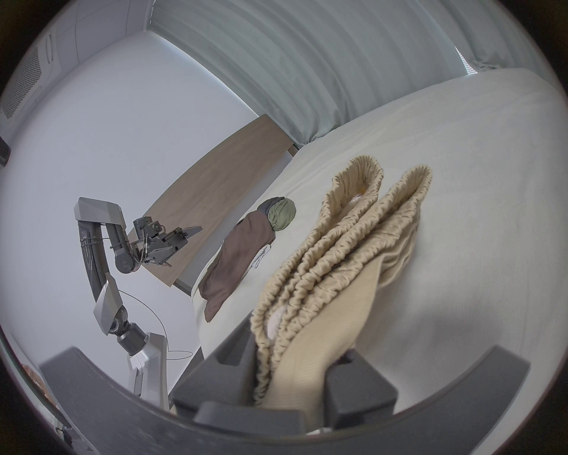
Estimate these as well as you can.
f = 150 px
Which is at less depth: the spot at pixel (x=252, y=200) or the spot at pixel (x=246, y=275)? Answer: I'd say the spot at pixel (x=246, y=275).
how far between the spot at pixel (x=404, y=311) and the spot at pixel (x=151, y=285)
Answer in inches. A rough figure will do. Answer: roughly 44 inches
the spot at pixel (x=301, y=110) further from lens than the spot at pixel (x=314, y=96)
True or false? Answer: true
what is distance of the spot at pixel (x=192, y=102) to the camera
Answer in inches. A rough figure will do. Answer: The depth is 36 inches.
